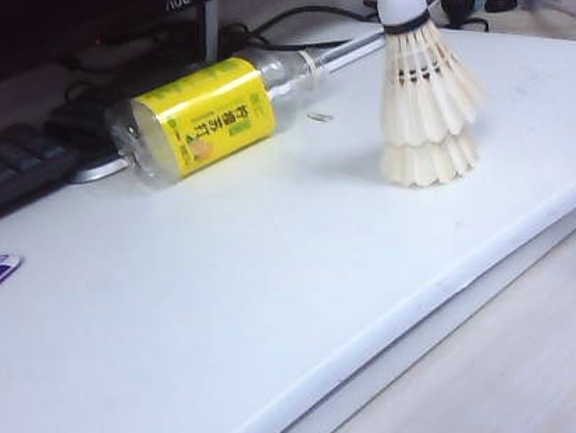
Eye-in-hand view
Can you estimate how far point (306, 414) is from point (28, 231) (inches)? Leave out the unit.
Answer: 10.7
Is point (553, 245) further back in the scene than point (301, 389)?
Answer: Yes.
Estimate how far from the lens point (306, 369) is. (Unit: inches) Leave out the unit.
Answer: 10.6
Compared with point (362, 39), is point (28, 231) closer to the camera?
Answer: Yes.
For point (541, 89) and point (306, 414), how much farther from the camera is the first (inches)? Leave out the unit.
Answer: 7.1
Give the 3D distance separating point (306, 369) and point (553, 245). (Unit: inches) Leave out the unit.
Answer: 7.2
